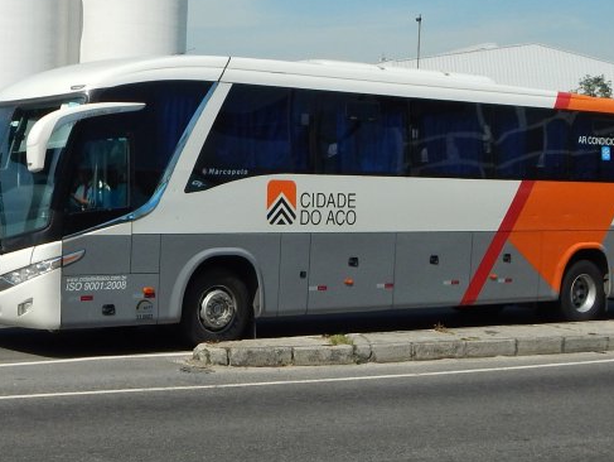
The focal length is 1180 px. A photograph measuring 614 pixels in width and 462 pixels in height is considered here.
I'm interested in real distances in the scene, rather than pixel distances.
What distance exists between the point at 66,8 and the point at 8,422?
50.8m

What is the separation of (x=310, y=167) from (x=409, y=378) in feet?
10.8

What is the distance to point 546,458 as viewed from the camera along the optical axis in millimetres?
8521

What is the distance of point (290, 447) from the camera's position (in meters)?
8.61

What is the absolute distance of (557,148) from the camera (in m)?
17.0

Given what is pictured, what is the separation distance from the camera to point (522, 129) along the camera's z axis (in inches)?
653

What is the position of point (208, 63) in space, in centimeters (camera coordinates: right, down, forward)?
(-112, -190, 1343)

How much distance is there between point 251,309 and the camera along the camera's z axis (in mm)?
13903

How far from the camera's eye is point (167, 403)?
10.2 m

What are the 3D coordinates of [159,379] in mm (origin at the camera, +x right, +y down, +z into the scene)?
(-1432, 1438, 11467)

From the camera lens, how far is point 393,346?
13196mm

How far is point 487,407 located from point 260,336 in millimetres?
4864

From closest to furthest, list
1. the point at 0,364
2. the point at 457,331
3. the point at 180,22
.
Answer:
the point at 0,364, the point at 457,331, the point at 180,22

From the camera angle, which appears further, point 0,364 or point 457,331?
point 457,331

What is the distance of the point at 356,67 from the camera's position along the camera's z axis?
1490 cm

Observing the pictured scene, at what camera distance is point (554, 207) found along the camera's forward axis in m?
16.9

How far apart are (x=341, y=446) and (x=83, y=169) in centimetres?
513

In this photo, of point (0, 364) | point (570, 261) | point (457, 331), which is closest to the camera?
point (0, 364)

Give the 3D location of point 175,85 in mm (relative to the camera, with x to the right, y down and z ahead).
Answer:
(-1465, -1628, 13182)

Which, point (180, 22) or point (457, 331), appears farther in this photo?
point (180, 22)

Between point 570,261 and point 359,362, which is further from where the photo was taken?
point 570,261

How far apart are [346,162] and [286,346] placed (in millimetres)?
2948

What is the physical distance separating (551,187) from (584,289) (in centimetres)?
174
